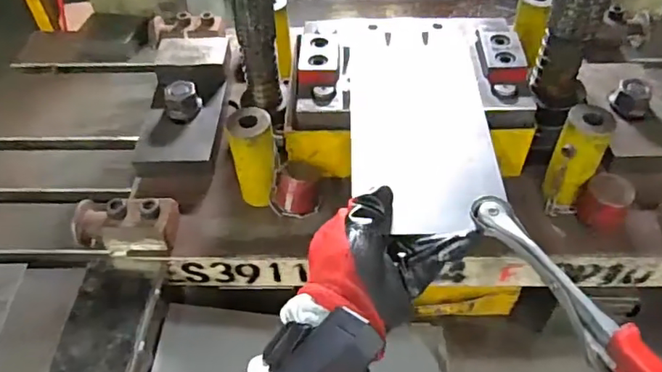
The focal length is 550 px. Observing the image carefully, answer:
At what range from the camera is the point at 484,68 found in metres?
0.535

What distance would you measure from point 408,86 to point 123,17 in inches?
28.13

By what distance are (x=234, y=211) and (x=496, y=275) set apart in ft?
0.840

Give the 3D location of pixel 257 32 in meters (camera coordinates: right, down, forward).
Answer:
(-0.070, -0.145, 0.519)

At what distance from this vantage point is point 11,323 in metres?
0.620

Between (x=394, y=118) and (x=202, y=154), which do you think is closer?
(x=394, y=118)

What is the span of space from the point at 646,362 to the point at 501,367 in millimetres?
269

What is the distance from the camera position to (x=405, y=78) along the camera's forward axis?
1.786 feet

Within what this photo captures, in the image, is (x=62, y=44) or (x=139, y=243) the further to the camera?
(x=62, y=44)

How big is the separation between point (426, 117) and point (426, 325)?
214 mm

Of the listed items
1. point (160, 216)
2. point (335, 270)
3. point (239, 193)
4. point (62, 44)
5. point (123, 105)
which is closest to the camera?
point (335, 270)

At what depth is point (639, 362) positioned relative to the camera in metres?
0.303

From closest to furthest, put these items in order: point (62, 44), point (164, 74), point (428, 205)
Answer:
point (428, 205)
point (164, 74)
point (62, 44)

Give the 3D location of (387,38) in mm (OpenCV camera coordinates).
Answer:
(60, -157, 583)

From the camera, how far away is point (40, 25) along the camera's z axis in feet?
3.759

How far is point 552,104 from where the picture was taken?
557 millimetres

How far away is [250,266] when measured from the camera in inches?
20.47

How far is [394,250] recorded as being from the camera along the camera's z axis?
403mm

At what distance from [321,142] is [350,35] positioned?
0.130 m

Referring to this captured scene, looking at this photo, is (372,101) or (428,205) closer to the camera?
(428,205)

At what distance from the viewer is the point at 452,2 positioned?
58.47 inches

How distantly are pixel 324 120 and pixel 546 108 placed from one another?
231 millimetres

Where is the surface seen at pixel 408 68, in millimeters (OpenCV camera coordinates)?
(78, -118, 554)
